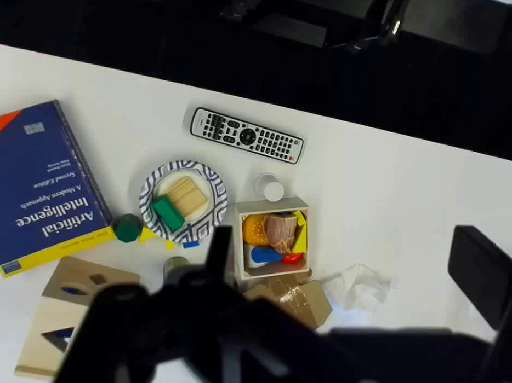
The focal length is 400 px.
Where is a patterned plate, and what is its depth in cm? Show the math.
Location: (214, 189)
Edge pixels: (152, 231), (213, 169)
Size in the image = sqrt((213 - 152)**2 + (231 - 169)**2) = 87 px
Physical size ~ 15.5 cm
Distance = focal length * physical size / size in the image = 400 * 15.5 / 87 = 71.3 cm
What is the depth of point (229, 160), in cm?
74.5
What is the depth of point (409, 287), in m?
0.933
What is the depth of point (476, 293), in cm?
13.9
